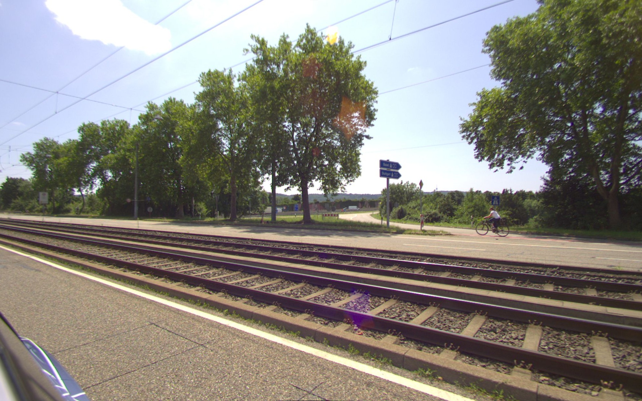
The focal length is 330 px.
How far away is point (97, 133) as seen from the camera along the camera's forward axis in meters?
63.7

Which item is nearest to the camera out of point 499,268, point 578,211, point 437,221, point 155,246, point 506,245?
point 499,268

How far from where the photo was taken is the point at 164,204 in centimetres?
6293

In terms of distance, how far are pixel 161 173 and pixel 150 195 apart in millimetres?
12008

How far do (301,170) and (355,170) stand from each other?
32.4ft

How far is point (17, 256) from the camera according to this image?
10.4m

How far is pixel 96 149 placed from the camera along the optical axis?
219ft

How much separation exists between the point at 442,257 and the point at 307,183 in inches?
857

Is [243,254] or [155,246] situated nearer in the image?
[243,254]

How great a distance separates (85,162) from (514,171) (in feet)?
234

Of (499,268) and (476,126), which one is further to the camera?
(476,126)

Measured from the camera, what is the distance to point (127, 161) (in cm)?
5255

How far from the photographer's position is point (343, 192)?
114 feet

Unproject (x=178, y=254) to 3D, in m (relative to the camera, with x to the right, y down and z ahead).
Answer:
(-4.53, 1.77, 10.95)

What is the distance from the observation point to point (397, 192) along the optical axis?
78.8 metres

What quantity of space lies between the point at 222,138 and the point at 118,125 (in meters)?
45.1

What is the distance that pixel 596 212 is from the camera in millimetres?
23682

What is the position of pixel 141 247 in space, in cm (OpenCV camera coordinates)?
(-752, 199, 1437)

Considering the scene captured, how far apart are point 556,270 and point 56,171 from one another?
287 ft

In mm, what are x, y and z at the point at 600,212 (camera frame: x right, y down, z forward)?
(20172, 915, 23704)

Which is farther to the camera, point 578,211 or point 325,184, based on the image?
point 325,184

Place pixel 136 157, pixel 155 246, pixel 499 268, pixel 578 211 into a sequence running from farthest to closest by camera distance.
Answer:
1. pixel 136 157
2. pixel 578 211
3. pixel 155 246
4. pixel 499 268

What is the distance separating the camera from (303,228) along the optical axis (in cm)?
2561
